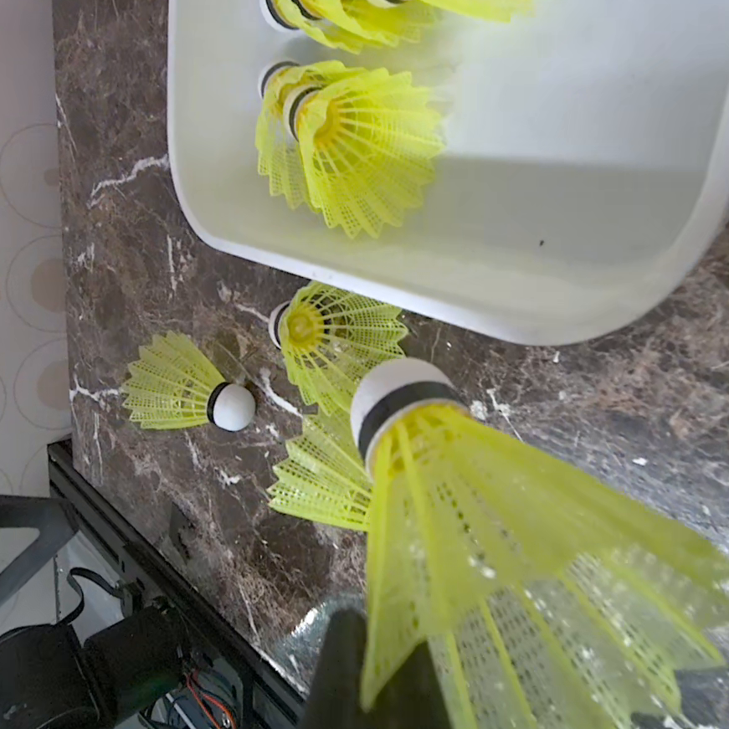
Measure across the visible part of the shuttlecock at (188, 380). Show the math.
Physical size ≈ 5.6 cm
Edge pixels: (187, 427), (189, 337)
Size in pixels = sqrt((189 - 187)^2 + (427 - 337)^2) = 90 px
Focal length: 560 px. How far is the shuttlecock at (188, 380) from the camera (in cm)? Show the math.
Distance = focal length * physical size / size in pixels = 560 * 5.6 / 90 = 34.8 cm
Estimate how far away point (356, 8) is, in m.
0.23
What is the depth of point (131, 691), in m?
0.42
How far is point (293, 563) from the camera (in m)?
0.36
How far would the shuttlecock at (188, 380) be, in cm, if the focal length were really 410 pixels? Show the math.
Distance = focal length * physical size / size in pixels = 410 * 5.6 / 90 = 25.5 cm
